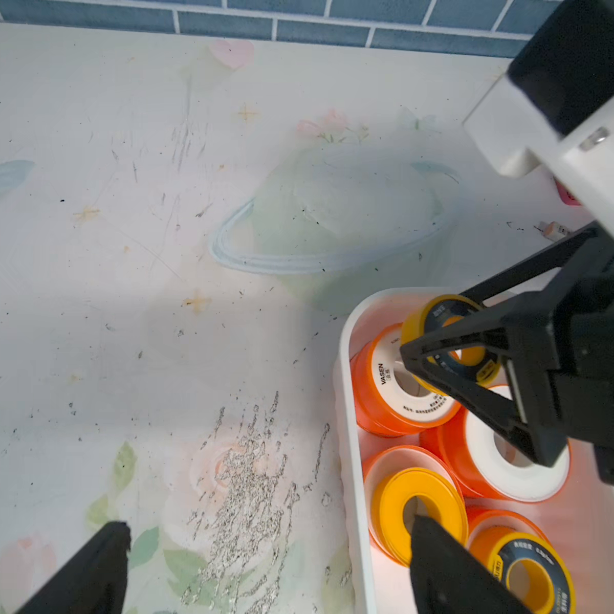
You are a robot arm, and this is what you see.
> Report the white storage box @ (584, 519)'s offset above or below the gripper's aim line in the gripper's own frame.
11.5 centimetres down
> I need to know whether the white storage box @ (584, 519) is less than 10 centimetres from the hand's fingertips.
no
